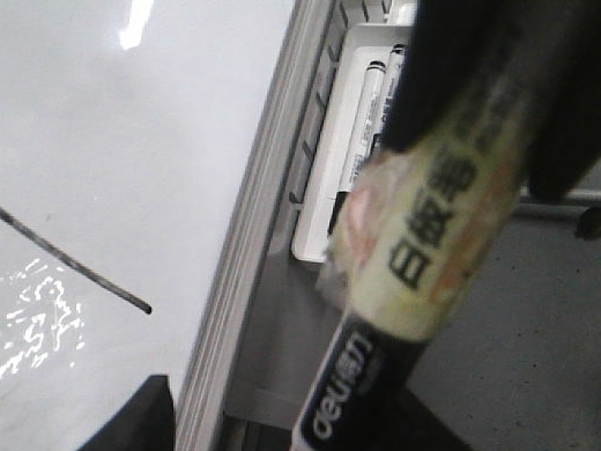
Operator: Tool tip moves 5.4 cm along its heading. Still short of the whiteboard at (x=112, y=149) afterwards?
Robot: Yes
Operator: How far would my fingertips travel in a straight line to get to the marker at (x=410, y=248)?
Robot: 5.2 cm
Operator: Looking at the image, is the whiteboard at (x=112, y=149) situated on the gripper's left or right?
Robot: Left
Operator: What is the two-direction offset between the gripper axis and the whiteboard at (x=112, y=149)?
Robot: Left 6.1 cm / up 3.1 cm
